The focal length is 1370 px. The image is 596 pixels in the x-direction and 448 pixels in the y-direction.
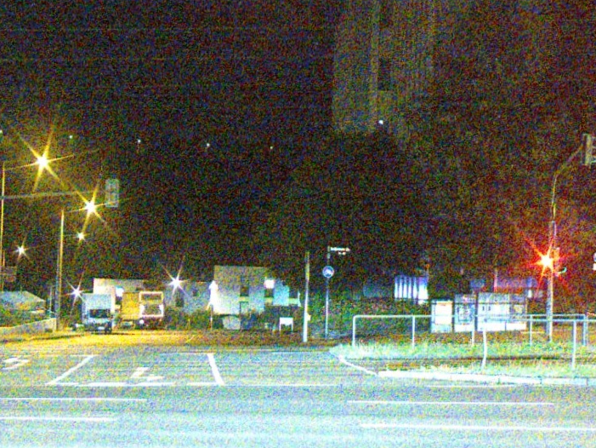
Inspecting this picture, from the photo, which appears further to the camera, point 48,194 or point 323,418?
point 48,194

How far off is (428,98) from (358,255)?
720 cm

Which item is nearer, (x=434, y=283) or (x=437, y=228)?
(x=437, y=228)

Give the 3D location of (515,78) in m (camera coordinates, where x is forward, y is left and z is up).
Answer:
(53.59, -8.46, 5.35)

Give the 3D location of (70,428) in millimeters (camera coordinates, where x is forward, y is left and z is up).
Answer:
(15786, 2639, -2251)

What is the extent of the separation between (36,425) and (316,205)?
44.3m

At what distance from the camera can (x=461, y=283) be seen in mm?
61354

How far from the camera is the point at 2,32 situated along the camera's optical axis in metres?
28.0

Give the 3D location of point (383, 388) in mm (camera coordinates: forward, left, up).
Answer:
(22254, -1399, -2558)

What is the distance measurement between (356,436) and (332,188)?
43054 mm

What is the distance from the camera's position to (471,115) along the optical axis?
5453 centimetres

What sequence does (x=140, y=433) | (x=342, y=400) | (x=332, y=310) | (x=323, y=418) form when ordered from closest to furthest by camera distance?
(x=140, y=433) < (x=323, y=418) < (x=342, y=400) < (x=332, y=310)

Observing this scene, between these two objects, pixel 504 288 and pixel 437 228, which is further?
pixel 504 288

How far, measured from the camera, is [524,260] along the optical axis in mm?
51413

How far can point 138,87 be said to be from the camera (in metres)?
27.8

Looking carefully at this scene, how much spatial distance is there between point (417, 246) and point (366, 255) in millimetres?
2288

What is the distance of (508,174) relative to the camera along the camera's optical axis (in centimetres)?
5121

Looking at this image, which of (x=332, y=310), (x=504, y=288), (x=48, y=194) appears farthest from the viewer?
(x=504, y=288)

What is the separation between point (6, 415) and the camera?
682 inches

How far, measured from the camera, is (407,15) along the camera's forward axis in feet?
237

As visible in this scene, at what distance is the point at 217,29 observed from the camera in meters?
27.8

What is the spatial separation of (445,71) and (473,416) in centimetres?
3617

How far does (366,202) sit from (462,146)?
23.1 ft
